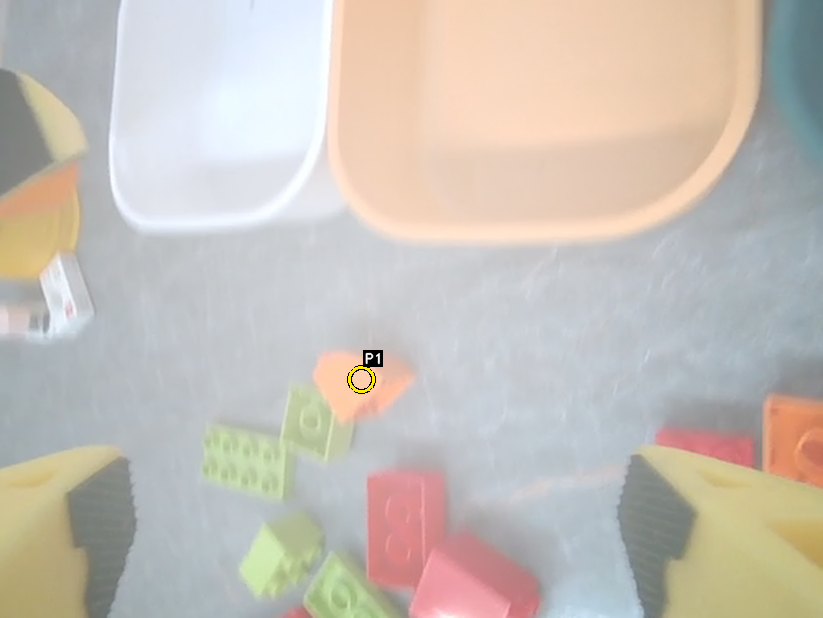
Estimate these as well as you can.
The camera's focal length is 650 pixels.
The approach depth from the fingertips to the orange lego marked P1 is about 6.7 in.
